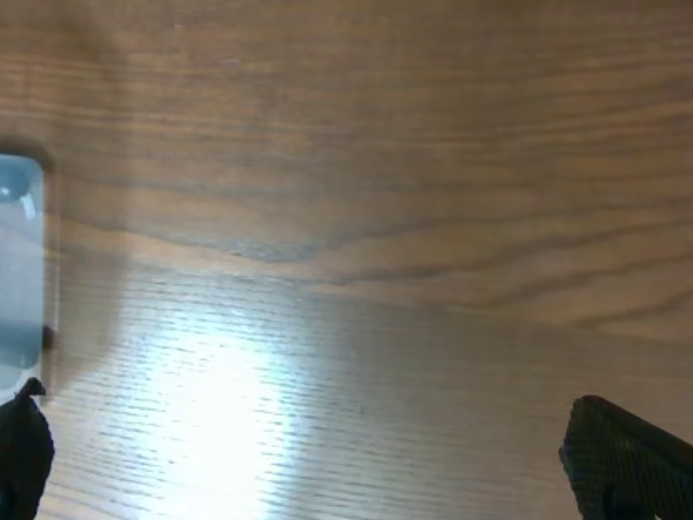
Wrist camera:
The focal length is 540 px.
the surface at x=451, y=221 camera range	28.4 cm.
the surface at x=213, y=469 depth (from camera)	32.6 cm.
the surface at x=208, y=152 distance from the surface at x=188, y=14	7.2 cm.
the surface at x=35, y=142 camera distance	29.4 cm.
